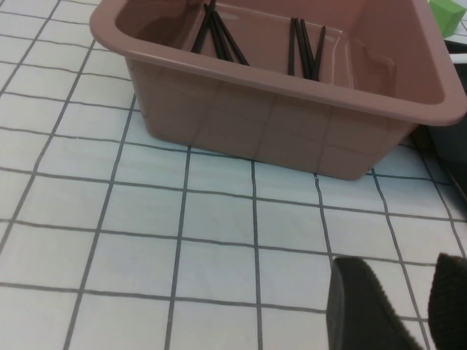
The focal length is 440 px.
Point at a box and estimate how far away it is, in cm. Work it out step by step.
Position in the image: (257, 121)
Edges: (134, 90), (463, 90)
Size in pixels = 463 − 134 = 329 px
Physical size ≈ 19.4 cm
Depth = focal length × physical size / size in pixels = 440 × 19.4 / 329 = 25.9 cm
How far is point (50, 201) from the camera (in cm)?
25.8
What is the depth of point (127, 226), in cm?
25.5
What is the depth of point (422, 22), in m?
0.316
